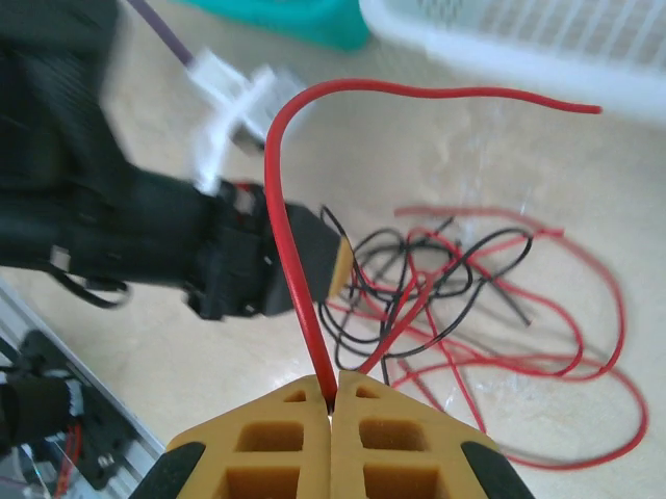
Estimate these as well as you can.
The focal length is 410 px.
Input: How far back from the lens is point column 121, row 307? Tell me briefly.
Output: Measured from the camera, point column 121, row 307 is 17.2 in away.
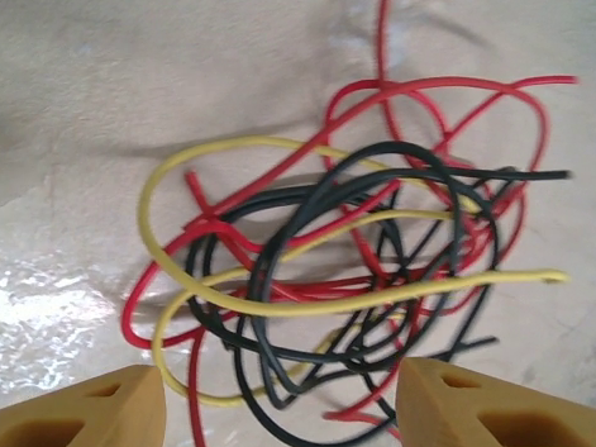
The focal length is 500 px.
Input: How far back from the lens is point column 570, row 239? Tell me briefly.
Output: Measured from the camera, point column 570, row 239 is 13.9 in away.
